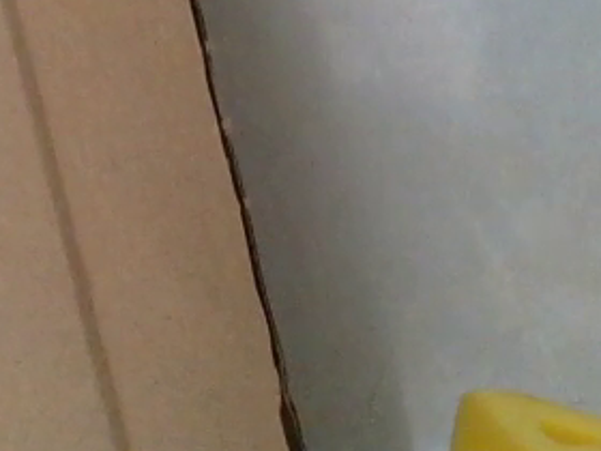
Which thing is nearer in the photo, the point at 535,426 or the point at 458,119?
the point at 535,426

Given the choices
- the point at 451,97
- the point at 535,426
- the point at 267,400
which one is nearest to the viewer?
the point at 535,426

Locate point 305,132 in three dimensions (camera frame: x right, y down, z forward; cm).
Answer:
(0.1, -1.3, 12.1)

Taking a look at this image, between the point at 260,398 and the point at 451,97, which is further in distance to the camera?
the point at 260,398

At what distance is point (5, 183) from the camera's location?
13.7 centimetres

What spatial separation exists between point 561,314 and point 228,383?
50mm

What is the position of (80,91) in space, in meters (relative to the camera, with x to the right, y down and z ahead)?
(-0.035, -0.021, 0.128)

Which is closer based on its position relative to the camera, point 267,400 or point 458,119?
point 458,119

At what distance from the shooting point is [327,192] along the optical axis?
0.403ft

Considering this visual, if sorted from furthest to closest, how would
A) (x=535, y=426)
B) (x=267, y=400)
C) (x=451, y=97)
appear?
(x=267, y=400)
(x=451, y=97)
(x=535, y=426)

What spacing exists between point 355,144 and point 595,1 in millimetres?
35

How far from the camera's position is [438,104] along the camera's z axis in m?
0.12

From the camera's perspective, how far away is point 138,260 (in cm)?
13.4

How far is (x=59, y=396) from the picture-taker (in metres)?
0.15

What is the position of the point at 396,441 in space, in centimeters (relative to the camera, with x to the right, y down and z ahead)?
(1.3, 3.1, 13.2)

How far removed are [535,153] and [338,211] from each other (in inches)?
1.09

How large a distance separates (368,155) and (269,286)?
0.03 metres

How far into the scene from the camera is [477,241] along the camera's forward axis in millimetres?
120

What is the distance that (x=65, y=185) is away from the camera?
134mm

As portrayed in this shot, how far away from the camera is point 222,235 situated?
129mm

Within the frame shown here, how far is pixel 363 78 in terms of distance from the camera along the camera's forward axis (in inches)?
4.60

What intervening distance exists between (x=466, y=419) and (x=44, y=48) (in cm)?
8.2

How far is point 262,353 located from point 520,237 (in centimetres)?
4.2
